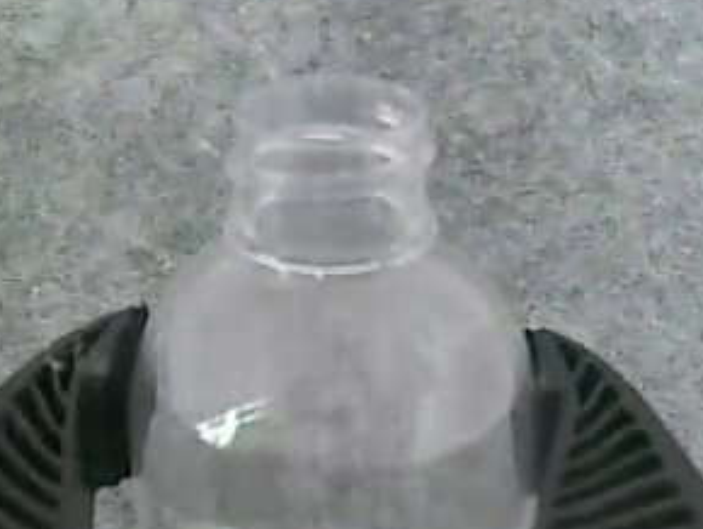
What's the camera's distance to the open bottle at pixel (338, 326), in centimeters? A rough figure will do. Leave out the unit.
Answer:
12
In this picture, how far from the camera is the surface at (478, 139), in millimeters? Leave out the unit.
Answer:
279
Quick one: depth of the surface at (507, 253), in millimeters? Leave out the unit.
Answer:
271
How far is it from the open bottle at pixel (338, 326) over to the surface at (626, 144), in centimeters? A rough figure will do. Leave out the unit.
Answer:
18
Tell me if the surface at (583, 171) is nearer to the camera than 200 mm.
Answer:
No.
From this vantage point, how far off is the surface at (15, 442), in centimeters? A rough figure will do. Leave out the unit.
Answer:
11
